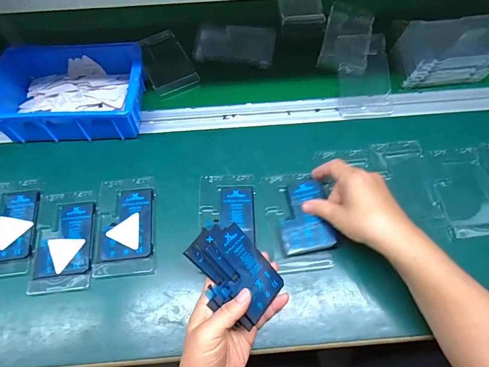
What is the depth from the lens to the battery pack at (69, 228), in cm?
42.2
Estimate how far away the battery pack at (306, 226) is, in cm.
42.9
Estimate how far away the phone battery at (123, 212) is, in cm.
43.0
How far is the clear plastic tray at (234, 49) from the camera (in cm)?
56.7
